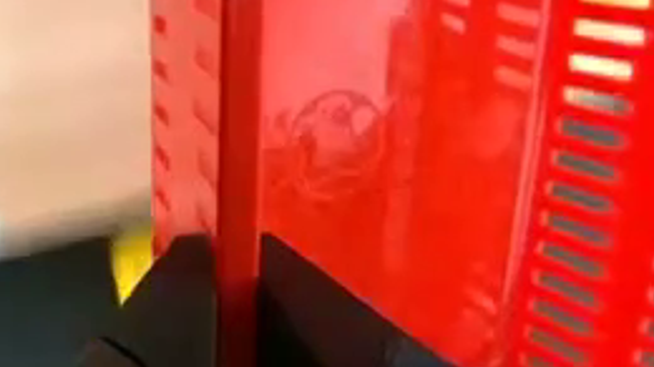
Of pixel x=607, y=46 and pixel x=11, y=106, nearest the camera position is pixel x=607, y=46.
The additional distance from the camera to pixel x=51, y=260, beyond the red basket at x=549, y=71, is 81mm.
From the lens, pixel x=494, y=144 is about 200mm away.
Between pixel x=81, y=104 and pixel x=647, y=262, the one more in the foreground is pixel x=647, y=262.
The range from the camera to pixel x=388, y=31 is 186mm.
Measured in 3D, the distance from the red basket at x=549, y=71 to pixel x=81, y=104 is 134mm.
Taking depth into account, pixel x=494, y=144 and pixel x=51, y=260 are 160mm apart.
